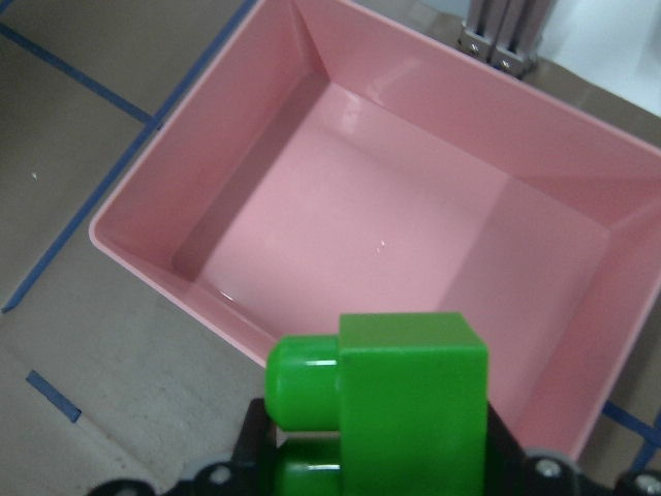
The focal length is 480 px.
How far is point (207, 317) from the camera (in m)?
0.306
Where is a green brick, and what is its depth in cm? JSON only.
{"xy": [398, 408], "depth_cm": 12.9}
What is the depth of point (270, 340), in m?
0.374
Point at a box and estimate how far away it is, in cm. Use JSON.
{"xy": [383, 237], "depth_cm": 40.3}
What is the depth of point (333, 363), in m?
0.135
